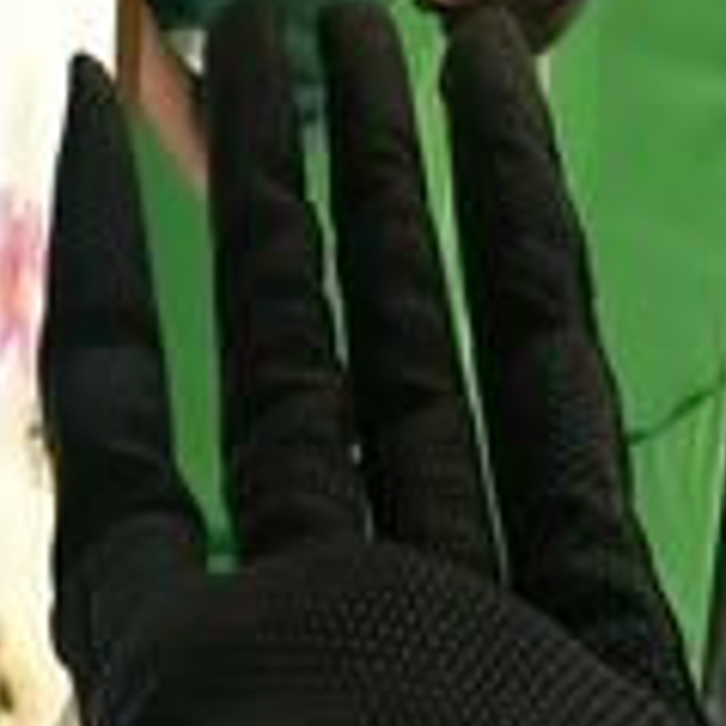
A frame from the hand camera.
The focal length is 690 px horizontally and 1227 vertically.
Judging by eye, pixel (588, 143) is 4.3 feet from the camera.
The depth of pixel (668, 533) is 4.7 feet.
Looking through the camera, pixel (619, 210) is about 4.3 feet away.
The camera sees pixel (716, 381) at a depth of 4.4 feet.
